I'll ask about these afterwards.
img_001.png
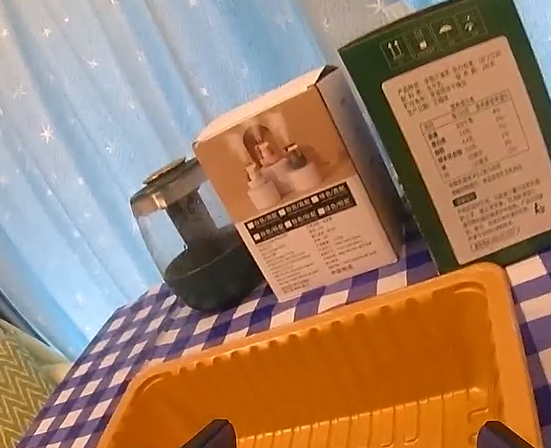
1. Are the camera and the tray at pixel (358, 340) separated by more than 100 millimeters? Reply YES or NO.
YES.
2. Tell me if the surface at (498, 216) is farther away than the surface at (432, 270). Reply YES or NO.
NO.
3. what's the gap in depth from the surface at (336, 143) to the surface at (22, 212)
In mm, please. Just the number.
761
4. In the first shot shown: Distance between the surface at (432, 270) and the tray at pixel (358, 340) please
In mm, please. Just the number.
164
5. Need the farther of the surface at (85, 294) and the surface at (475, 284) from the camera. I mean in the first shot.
surface at (85, 294)
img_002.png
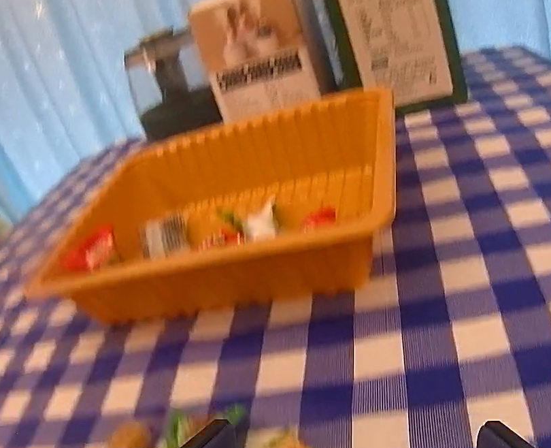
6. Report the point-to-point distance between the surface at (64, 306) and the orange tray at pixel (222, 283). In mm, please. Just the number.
205
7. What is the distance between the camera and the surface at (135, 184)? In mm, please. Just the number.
497
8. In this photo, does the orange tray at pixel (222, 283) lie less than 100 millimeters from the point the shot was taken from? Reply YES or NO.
NO.
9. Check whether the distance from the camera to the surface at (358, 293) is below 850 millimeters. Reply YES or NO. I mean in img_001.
YES.
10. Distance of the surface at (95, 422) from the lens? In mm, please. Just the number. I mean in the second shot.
297
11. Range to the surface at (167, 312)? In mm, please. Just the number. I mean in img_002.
359
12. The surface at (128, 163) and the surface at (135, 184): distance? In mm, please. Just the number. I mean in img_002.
24
